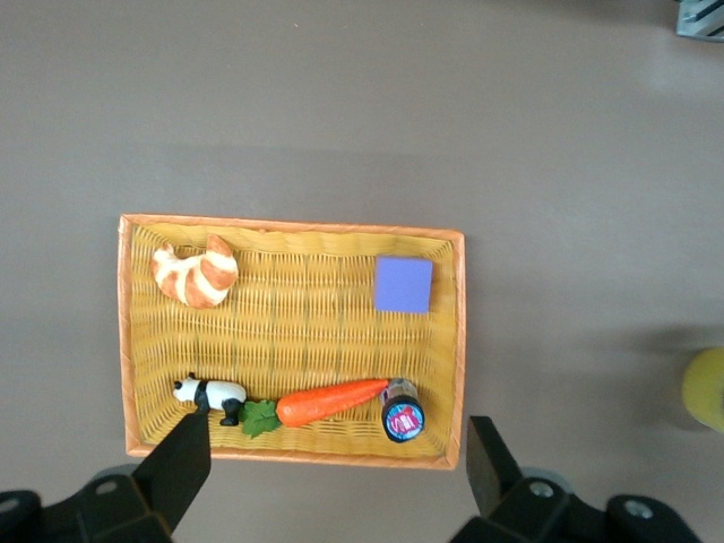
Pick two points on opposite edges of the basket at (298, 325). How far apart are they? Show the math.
True span ≈ 39.6 cm
Edges: (120, 334), (464, 349)
Span in pixels = √((464 - 120)² + (349 - 334)²) = 344 px
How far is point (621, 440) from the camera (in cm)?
58.7
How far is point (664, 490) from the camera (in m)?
0.592
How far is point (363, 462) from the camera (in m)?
0.514
